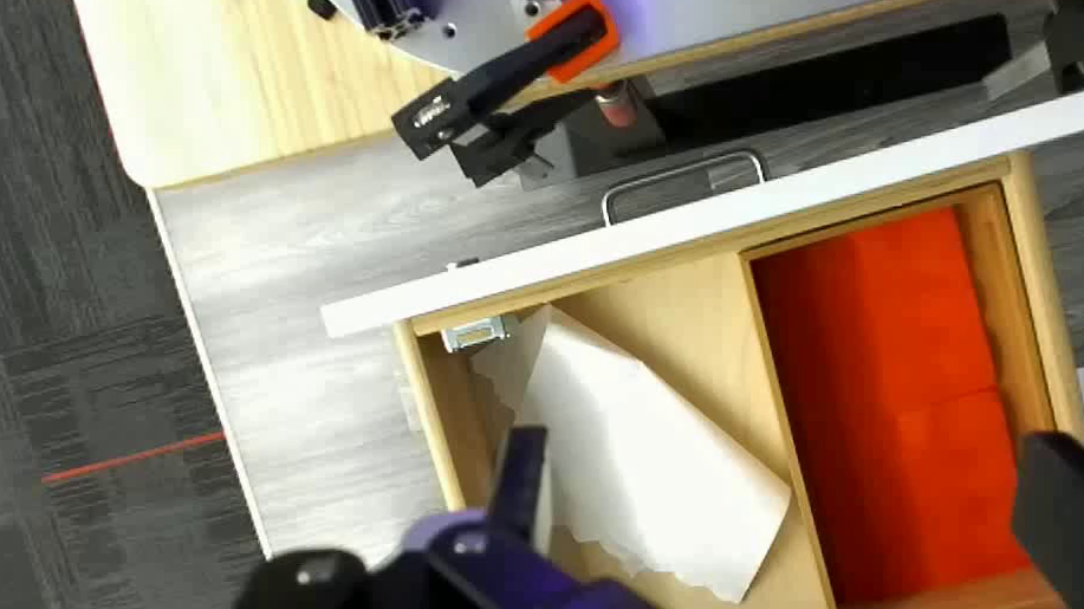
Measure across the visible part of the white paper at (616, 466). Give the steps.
Real size ≈ 12.9 cm
Edges: (567, 526), (678, 392)
Size in the image = √((678 - 567)² + (526 - 392)²) = 174 px
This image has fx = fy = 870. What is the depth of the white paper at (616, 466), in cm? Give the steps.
Distance from the camera = focal length × real size / size in the image = 870 × 12.9 / 174 = 64.5 cm
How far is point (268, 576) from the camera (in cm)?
10.5
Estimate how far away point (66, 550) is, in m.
1.538
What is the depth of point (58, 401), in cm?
149.8
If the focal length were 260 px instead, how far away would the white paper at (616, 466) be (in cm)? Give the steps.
Distance from the camera = focal length × real size / size in the image = 260 × 12.9 / 174 = 19.3 cm
